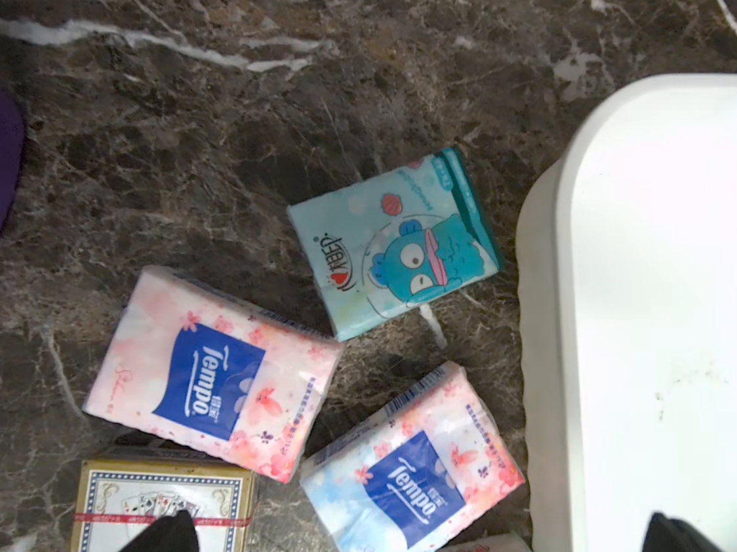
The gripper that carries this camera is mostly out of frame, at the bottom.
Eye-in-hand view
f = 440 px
For the fingers to line up with the teal cartoon pack near (x=395, y=237), the hand should shift 0.5 in left.
The lateral shift required before the jaws line up with the white storage box near (x=727, y=239) is 6.1 in right.
In the gripper's camera frame, the direction toward the teal cartoon pack near (x=395, y=237) is up.
The gripper's remaining advance to be level with the teal cartoon pack near (x=395, y=237) is 3.8 in.
In the end effector frame, the vertical misalignment between the approach axis and the white storage box near (x=727, y=239) is 0.2 in up.
